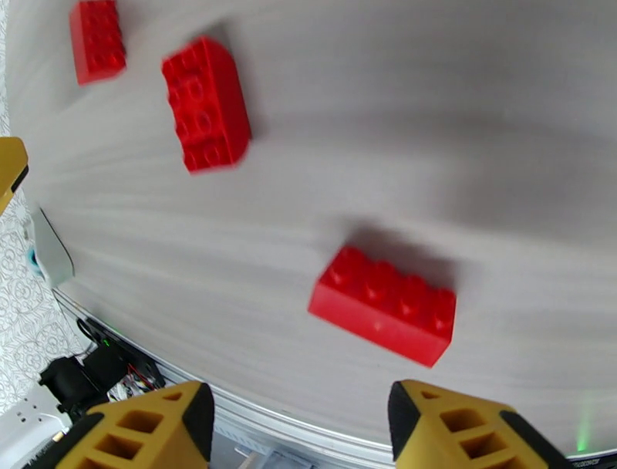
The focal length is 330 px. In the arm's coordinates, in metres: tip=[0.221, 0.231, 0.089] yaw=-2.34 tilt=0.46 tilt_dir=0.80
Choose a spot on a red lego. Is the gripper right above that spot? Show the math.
Red lego: pixel (382, 305)
Going straight down, the gripper lands at: (364, 309)
Error right in the picture: about 0.006 m
Error up in the picture: about 0.002 m
Picture right, in the arm's axes = (cos(yaw), sin(yaw)) = (cos(-2.34), sin(-2.34)) = (-0.696, -0.718)
Picture up, in the arm's axes = (-sin(yaw), cos(yaw)) = (0.718, -0.696)
Move = error right * picture right + error up * picture up = 0.006 * (-0.696, -0.718) + 0.002 * (0.718, -0.696) = (-0.003, -0.006) m
Goal = tip + move = (0.221, 0.231) + (-0.003, -0.006) = (0.218, 0.225) m
Length of the move = sqrt((-0.003)^2 + (-0.006)^2) = 0.007 m
Lined up (within 0.02 m)? 0.007 < 0.02, so yes
